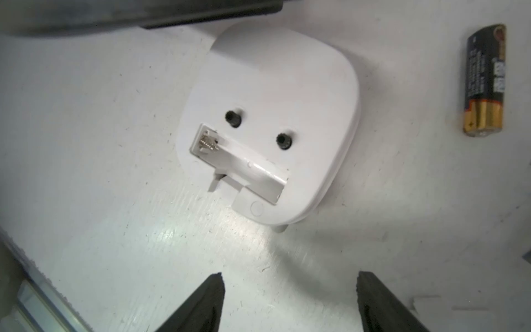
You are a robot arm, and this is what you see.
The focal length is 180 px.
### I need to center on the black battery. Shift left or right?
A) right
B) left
A

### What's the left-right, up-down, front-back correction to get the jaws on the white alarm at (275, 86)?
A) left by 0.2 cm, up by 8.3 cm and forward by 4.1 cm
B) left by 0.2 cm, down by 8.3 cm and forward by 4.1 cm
A

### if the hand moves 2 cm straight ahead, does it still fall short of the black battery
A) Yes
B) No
A

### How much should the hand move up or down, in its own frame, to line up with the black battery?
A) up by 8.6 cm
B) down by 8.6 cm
A

